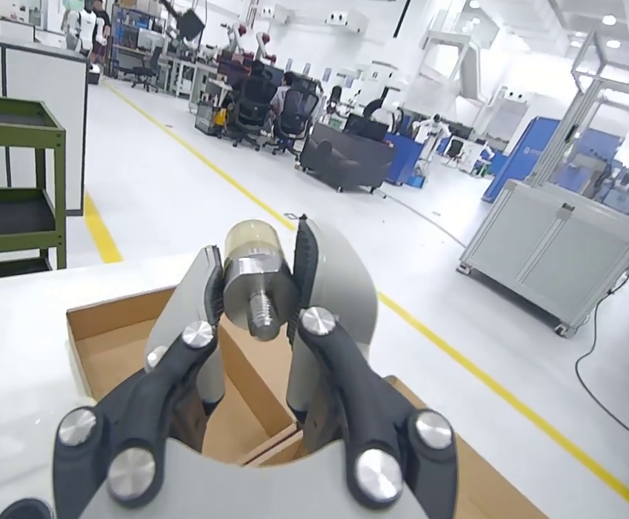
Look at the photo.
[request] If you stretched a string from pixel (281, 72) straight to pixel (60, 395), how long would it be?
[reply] 13.7 feet
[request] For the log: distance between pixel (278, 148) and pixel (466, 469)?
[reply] 13.4 feet
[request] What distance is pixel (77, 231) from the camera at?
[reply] 5.2 feet
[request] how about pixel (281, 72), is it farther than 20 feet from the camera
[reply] nope
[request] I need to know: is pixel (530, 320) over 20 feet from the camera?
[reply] nope
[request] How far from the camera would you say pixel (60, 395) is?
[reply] 1.4 feet
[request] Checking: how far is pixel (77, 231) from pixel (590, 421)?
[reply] 9.0 feet
